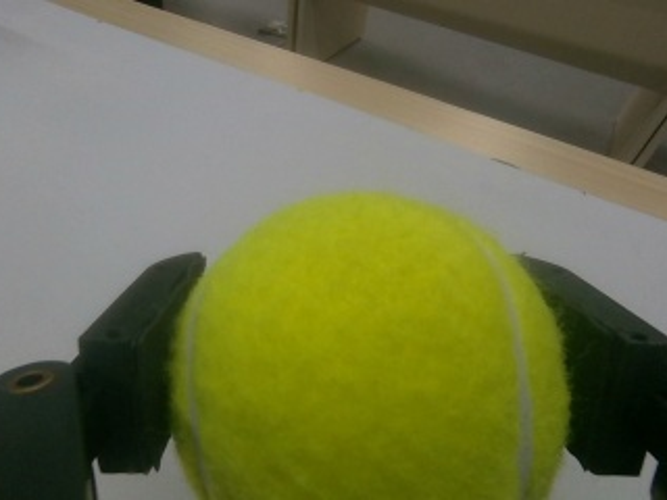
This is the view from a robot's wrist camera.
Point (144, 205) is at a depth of 23.1 cm.
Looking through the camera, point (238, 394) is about 6.2 cm away.
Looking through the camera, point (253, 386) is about 6.1 cm away.
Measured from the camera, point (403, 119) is 35.9 cm away.
